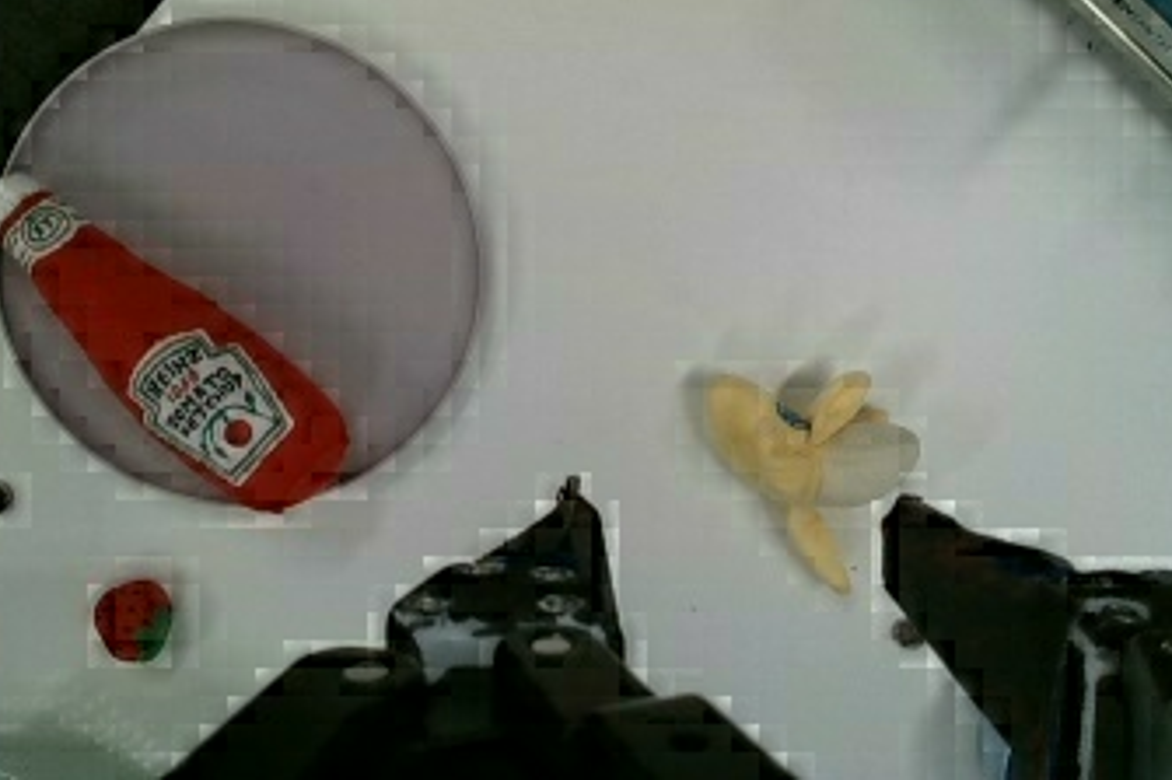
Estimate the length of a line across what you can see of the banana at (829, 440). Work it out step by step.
True size: about 7.4 cm
Endpoints: (762, 494), (871, 407)
Size in the image = sqrt((871 - 762)^2 + (494 - 407)^2) = 139 px
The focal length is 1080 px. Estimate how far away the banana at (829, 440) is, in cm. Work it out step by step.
Depth = focal length * true size / size in the image = 1080 * 7.4 / 139 = 57.5 cm
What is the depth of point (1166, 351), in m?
0.582
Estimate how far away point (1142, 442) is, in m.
0.582
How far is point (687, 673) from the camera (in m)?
0.575
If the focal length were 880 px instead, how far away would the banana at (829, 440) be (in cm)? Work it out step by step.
Depth = focal length * true size / size in the image = 880 * 7.4 / 139 = 46.8 cm
